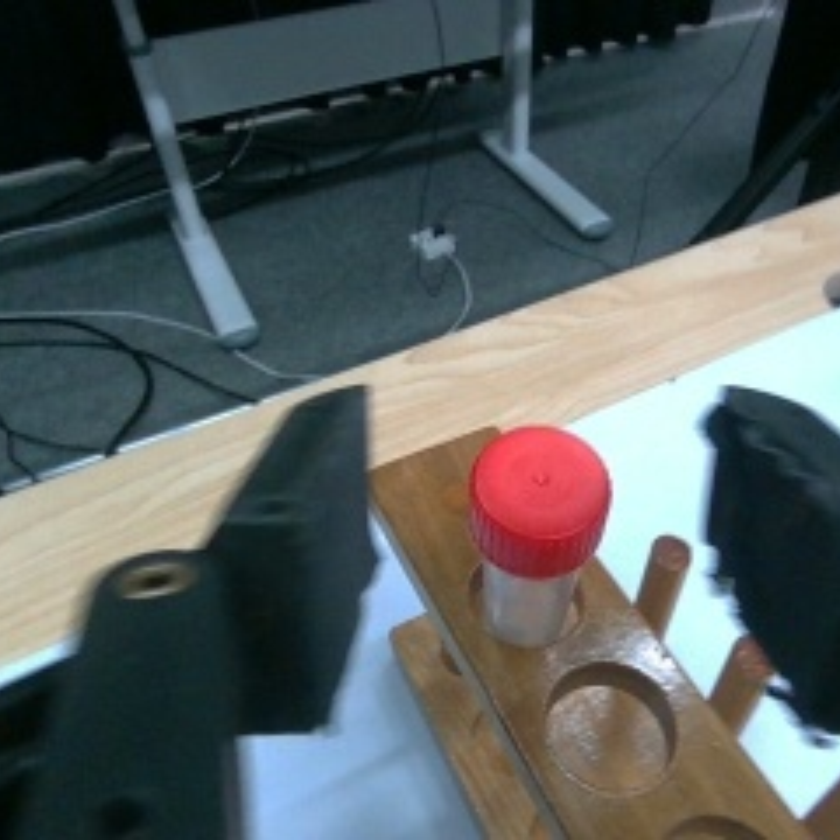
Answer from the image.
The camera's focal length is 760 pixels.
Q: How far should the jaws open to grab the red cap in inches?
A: 0.8 inches
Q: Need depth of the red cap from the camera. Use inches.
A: 4.3 inches
